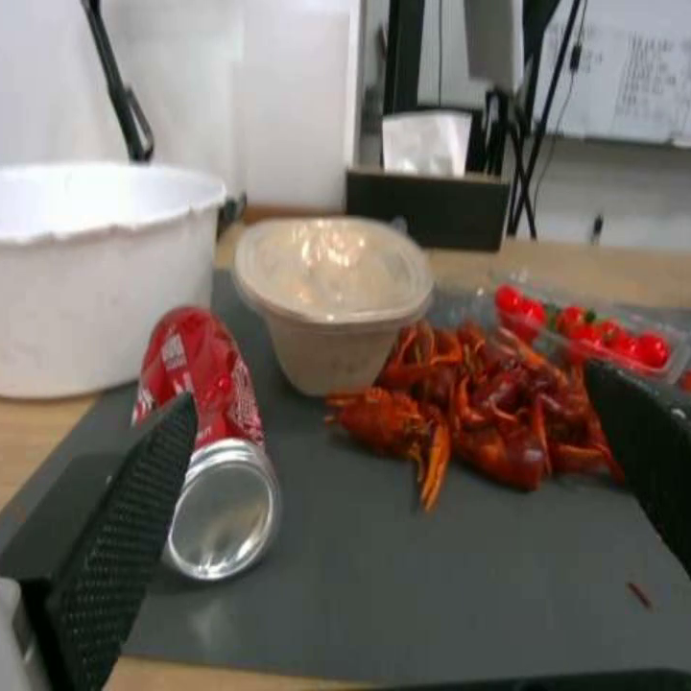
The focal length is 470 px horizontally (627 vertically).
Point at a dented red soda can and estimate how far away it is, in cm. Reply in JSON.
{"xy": [193, 356], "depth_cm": 26.0}
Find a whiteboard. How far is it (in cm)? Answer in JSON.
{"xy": [682, 73], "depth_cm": 223.9}
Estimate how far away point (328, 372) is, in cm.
31.2
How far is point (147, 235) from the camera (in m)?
0.301
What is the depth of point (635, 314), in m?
0.507
